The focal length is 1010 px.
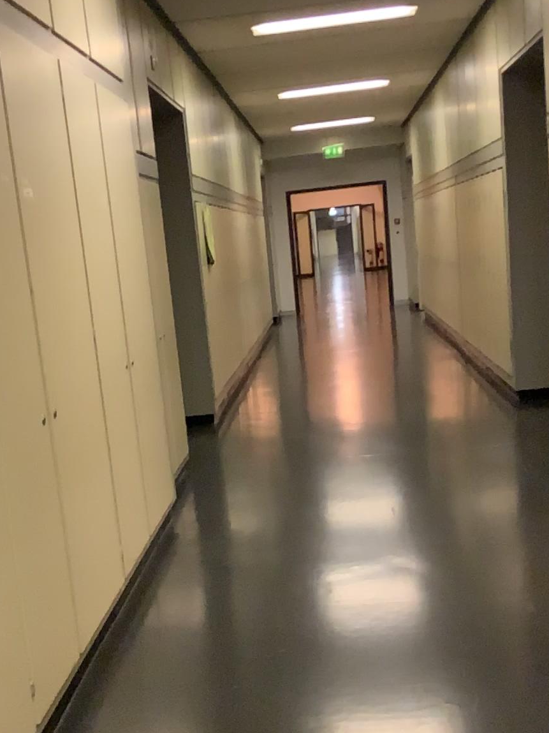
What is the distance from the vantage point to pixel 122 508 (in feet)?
13.7

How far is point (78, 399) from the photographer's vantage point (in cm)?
352

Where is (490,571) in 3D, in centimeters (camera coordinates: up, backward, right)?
(-83, -410, 87)

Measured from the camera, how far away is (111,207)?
4.48 m

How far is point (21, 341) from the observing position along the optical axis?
2951 mm

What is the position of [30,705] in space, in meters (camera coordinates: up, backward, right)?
(-0.96, -2.81, -0.69)

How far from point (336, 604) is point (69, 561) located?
3.72ft

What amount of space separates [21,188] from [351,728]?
1.91 meters

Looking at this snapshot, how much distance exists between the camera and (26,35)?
3.37 m

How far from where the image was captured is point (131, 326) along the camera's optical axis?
4655mm

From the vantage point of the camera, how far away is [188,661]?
137 inches

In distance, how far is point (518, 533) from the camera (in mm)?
4528

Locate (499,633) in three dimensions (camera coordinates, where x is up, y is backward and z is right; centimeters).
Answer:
(-92, -349, 78)

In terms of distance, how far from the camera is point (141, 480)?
4686 mm
